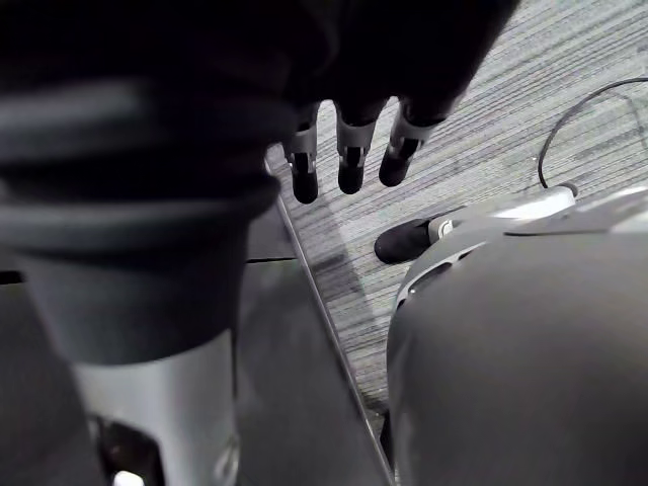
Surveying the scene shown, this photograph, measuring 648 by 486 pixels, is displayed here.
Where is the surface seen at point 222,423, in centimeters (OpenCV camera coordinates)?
(-2.1, 3.9, 6.9)

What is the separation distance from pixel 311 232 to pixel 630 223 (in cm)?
57.7

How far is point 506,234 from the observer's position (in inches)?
4.60

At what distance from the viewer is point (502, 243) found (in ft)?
0.353

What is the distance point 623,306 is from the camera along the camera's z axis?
6.0cm

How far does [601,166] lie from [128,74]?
704mm

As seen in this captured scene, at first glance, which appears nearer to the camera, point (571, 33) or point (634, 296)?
point (634, 296)

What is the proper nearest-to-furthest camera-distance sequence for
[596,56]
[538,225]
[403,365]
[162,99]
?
[162,99]
[403,365]
[538,225]
[596,56]

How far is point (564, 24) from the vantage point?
19.96 inches

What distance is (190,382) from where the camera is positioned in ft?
0.200

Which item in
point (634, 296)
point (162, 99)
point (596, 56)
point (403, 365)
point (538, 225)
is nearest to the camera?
point (162, 99)

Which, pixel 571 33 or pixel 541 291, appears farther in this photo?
pixel 571 33

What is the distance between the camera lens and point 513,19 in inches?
20.77

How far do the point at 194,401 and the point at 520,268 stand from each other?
0.091 m

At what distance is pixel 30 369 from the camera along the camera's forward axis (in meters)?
0.105

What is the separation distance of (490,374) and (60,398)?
0.460ft

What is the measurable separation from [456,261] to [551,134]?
576 mm

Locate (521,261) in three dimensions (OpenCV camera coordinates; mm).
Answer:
(61, 2, 90)

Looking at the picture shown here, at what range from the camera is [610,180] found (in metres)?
0.506

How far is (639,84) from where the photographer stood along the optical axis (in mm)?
483

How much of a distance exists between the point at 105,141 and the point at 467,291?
0.321 ft

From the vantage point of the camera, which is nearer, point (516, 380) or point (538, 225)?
point (516, 380)

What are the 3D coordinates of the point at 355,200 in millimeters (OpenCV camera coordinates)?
(81, -108, 618)
